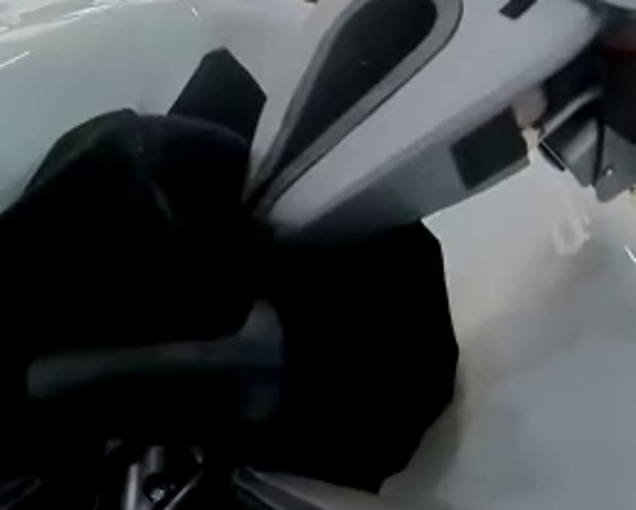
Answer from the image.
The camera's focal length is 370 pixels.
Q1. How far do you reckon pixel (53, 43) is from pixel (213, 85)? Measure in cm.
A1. 9.4 cm

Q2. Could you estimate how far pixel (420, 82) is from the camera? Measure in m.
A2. 0.095 m

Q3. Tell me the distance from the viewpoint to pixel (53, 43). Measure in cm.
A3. 11.4 cm

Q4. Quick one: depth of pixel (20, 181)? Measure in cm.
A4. 10.3 cm

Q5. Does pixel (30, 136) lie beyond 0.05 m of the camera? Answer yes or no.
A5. Yes

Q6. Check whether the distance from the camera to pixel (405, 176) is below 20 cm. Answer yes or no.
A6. Yes

